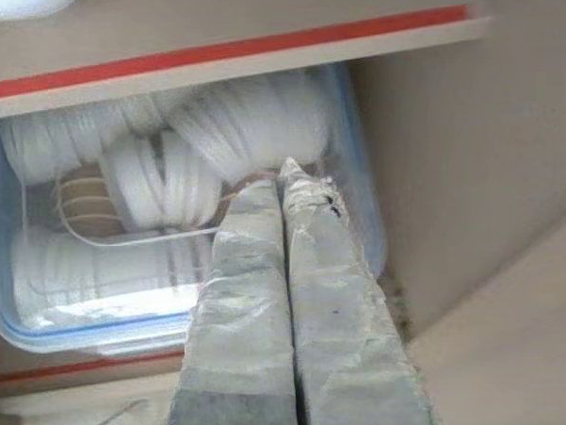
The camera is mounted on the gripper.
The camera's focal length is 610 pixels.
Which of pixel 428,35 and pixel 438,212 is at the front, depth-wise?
Pixel 428,35.
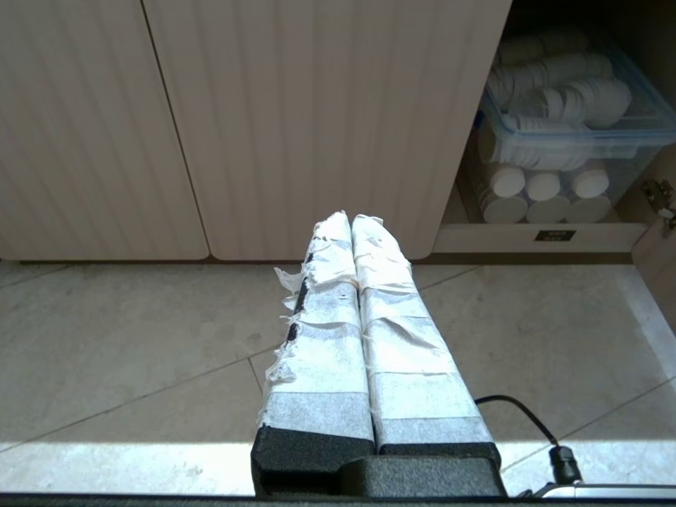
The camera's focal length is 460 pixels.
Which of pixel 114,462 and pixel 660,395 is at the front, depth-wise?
Pixel 114,462.
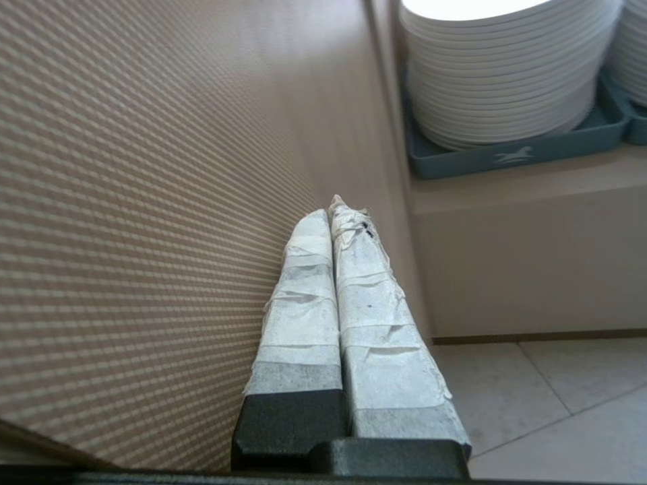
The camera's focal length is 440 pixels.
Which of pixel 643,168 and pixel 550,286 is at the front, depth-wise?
Pixel 643,168.
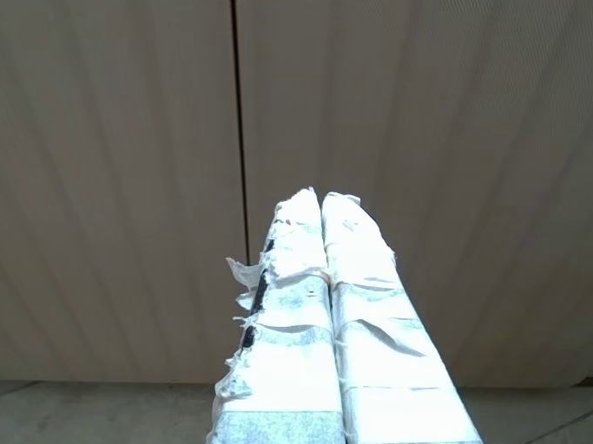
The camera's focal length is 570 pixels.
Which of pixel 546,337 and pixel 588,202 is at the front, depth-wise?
Pixel 588,202.
